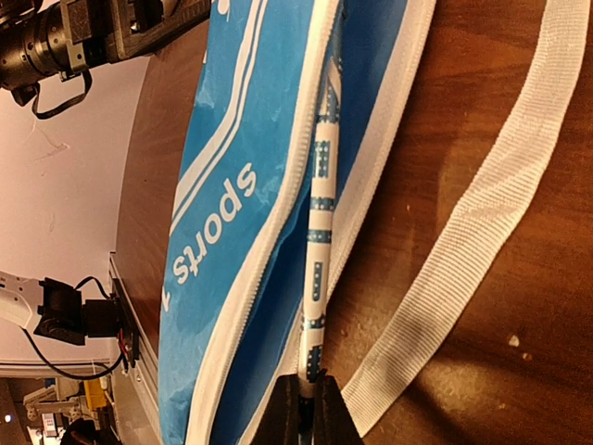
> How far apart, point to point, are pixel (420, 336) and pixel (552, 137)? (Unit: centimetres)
It comes to 7.3 cm.
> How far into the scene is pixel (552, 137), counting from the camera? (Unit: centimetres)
That's 6.5 cm.
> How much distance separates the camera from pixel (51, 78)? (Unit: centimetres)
43.4 cm, roughly.
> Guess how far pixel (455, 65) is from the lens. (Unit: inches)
Depth: 3.5 in.
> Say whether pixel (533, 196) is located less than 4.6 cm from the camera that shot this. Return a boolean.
false
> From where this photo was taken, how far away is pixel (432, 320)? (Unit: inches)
3.6 in from the camera.
